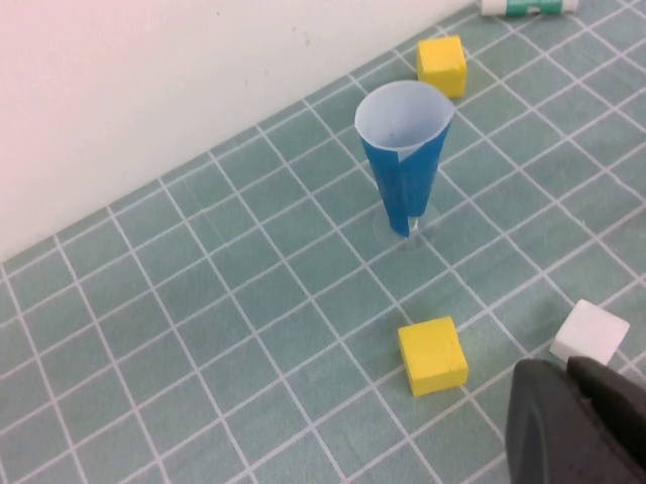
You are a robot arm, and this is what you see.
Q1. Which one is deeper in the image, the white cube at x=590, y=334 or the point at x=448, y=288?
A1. the point at x=448, y=288

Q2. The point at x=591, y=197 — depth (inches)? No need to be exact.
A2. around 19 in

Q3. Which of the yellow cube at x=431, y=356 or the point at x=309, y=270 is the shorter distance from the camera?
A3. the yellow cube at x=431, y=356

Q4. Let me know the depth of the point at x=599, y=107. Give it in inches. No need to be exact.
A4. around 21 in

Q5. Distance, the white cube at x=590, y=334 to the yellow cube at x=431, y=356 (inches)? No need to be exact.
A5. around 4 in

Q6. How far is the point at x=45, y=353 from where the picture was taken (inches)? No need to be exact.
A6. around 19 in

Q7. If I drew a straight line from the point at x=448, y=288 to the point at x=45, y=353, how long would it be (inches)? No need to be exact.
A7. around 12 in

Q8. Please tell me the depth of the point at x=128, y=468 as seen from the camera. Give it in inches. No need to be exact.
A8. around 17 in

